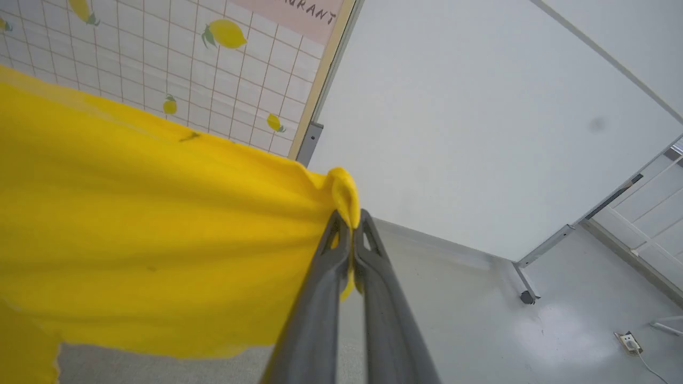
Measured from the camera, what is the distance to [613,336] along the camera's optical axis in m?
1.227

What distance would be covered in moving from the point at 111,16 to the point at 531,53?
3.268ft

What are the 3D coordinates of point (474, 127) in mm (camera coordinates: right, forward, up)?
(426, 840, 203)

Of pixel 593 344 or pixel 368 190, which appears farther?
pixel 593 344

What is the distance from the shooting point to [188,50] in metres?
0.530

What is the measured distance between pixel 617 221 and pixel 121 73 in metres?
3.151

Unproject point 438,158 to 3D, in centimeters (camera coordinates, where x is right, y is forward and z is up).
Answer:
(33.9, 91.3, 11.2)

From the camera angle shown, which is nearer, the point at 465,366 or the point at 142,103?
the point at 142,103

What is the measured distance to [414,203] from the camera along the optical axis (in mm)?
1042

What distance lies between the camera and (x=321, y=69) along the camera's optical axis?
0.556 meters

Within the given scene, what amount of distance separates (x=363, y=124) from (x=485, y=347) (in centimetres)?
89.6

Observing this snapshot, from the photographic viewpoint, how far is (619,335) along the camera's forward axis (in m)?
1.241

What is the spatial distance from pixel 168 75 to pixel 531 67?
93.1cm

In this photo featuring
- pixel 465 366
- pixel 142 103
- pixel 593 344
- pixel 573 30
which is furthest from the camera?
pixel 593 344

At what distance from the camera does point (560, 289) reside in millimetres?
1359

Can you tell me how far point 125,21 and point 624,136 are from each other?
1441 millimetres

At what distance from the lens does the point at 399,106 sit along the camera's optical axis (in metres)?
0.797

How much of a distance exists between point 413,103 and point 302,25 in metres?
0.414

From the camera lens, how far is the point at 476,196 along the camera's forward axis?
1.016 meters

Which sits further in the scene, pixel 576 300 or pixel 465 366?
pixel 576 300

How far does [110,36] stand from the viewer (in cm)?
50.9

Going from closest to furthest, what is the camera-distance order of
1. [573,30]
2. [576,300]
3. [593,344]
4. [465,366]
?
1. [573,30]
2. [465,366]
3. [593,344]
4. [576,300]

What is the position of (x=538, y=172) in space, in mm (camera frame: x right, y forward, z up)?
(717, 944, 70)
